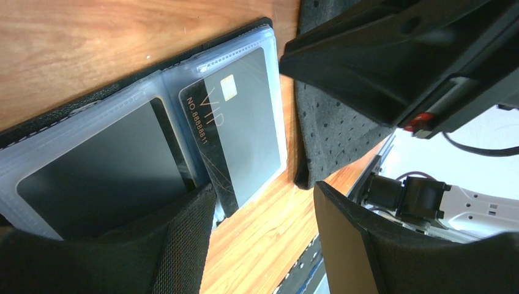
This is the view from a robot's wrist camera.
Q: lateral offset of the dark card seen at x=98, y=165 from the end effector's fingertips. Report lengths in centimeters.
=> left by 6 cm
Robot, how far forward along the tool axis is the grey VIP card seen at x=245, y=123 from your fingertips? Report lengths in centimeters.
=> 2 cm
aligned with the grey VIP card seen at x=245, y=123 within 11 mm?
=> no
